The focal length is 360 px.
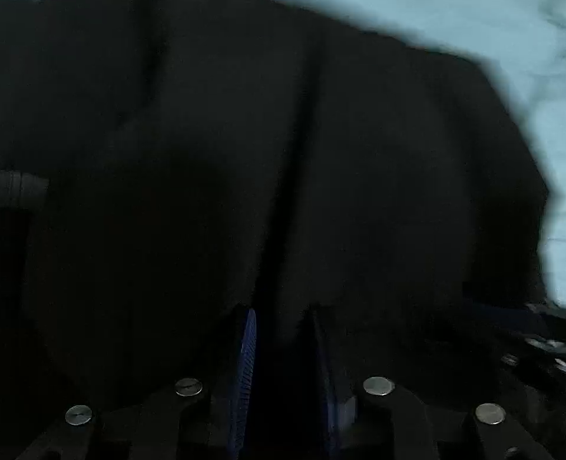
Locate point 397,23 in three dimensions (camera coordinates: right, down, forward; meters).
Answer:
(0.130, -0.234, 0.351)

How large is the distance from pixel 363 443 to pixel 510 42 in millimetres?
663

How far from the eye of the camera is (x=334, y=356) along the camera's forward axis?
9.2 centimetres

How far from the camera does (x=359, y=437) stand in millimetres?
65

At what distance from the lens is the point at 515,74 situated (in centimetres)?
46.2

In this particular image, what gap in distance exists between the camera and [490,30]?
0.46m

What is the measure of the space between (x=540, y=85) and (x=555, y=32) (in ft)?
0.68

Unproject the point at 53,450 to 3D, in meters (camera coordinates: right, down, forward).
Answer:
(-0.046, 0.044, 0.052)

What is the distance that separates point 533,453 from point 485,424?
0.045ft

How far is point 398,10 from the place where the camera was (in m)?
0.36

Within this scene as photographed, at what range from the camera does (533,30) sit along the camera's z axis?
1.629 ft

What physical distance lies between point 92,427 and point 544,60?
0.78 m

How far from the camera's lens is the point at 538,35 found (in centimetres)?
50.0

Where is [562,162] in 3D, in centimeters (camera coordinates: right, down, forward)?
(43.2, -10.1, 43.2)

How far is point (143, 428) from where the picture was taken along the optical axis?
62 millimetres

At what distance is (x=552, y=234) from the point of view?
364 mm
